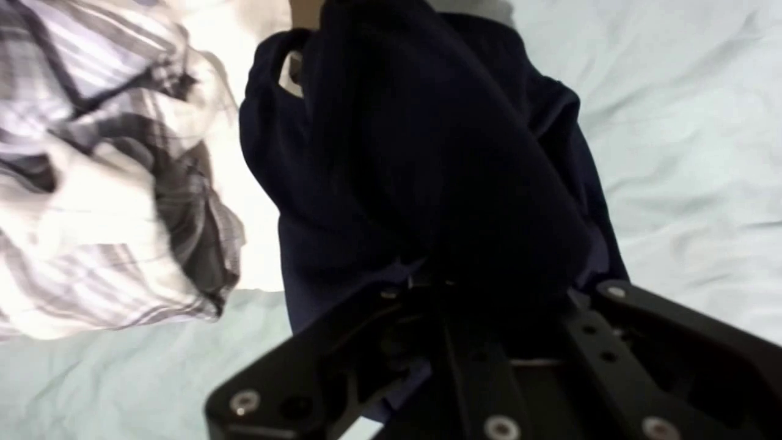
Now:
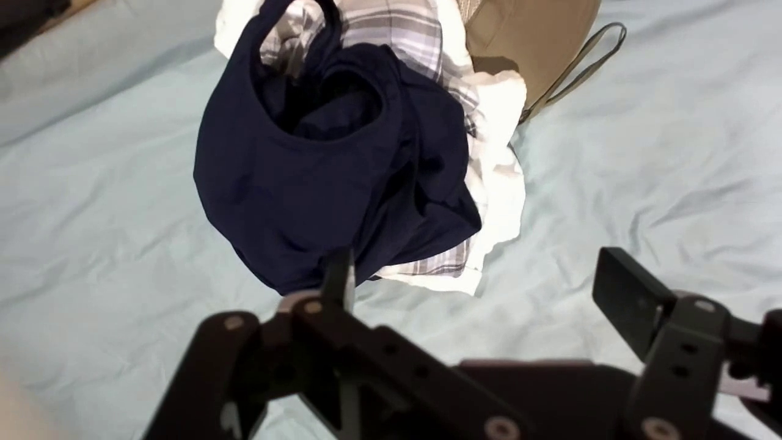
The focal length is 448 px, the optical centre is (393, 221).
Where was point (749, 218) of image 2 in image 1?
[643, 142]
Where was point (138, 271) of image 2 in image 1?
out of view
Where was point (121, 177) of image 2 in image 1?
out of view
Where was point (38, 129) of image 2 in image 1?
out of view
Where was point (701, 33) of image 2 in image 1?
out of view
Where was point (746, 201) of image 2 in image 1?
[637, 121]
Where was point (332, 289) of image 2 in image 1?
on the gripper
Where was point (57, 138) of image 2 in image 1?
out of view
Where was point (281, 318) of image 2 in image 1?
on the gripper
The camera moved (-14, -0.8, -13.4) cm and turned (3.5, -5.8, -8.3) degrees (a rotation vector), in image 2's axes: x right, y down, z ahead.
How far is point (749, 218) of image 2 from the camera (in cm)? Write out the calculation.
In image 1: (643, 142)
Lens distortion: small
Corrected for the turn = (643, 142) rotated by (-3.5, 5.8, 8.3) degrees = (712, 208)
Disparity in x = 712 - 749 = -37 px
Pixels from centre = 712 - 393 = 319 px
Depth = (focal length × move right - pixels from centre × move ahead) / disparity = (448 × (-14) - 319 × (-13.4)) / (-37) = (-6272 - (-4274.6)) / (-37) = -1997.4 / (-37) = 54.0 cm
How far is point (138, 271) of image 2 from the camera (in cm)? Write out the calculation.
In image 1: out of view, so can't triangulate
Depth ≈ 70.8 cm
